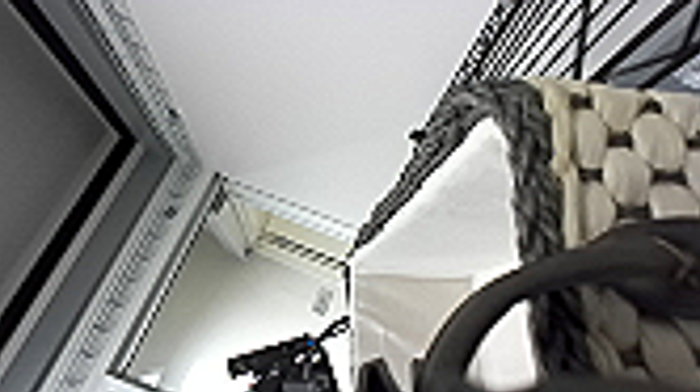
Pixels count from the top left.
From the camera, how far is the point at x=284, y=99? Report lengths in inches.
39.2 inches.
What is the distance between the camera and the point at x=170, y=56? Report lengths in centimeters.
100.2 centimeters.
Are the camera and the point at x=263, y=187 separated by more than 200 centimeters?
No.
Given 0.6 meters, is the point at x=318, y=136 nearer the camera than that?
No.
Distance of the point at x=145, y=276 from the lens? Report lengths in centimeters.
145.1 centimeters.
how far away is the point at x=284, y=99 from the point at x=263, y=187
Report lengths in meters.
0.702 meters.
